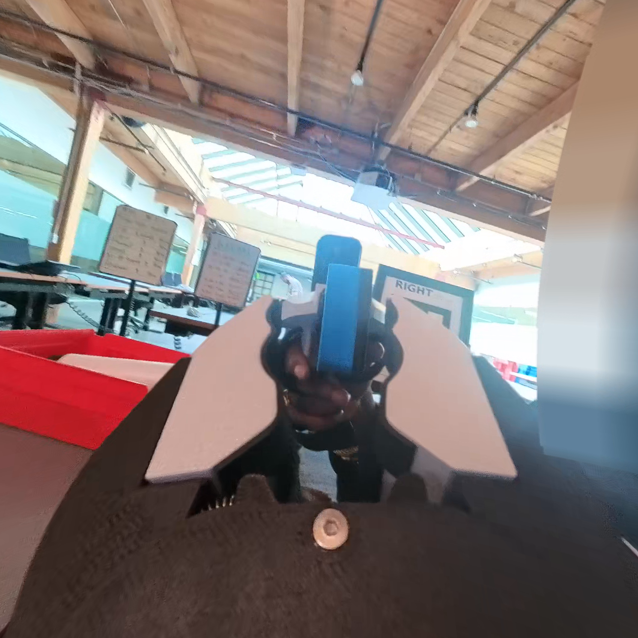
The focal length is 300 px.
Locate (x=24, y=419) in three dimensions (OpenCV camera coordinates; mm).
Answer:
(-376, 130, 408)

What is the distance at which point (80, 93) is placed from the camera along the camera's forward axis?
391.0 centimetres

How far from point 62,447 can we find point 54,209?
4870 millimetres

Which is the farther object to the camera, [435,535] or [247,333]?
[247,333]

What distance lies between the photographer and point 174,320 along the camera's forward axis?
173.8 centimetres

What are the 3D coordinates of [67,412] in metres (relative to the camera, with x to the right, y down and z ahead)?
(-0.314, 0.118, 0.397)

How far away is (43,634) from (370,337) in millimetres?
153

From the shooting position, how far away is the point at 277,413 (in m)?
0.074

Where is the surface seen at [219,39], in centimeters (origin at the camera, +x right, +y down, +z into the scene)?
(-100.4, -286.5, 320.0)

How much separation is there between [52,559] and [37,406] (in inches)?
18.69

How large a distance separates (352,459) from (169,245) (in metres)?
1.482

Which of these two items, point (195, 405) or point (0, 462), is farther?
point (0, 462)

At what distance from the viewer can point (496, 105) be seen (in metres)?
3.005

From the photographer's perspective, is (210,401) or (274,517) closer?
(274,517)

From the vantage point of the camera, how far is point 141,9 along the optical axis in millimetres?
3104

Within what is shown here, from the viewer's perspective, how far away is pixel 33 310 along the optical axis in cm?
289.8

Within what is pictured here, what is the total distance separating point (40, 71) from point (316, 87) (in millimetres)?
3457

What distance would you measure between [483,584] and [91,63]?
220.73 inches

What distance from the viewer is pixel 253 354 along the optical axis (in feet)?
0.306

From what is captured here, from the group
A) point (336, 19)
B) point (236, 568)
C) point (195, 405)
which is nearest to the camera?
point (236, 568)

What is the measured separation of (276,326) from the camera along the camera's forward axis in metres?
0.112

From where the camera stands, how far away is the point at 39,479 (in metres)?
0.331

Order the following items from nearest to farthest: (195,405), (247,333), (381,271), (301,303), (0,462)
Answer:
(195,405) → (247,333) → (301,303) → (0,462) → (381,271)
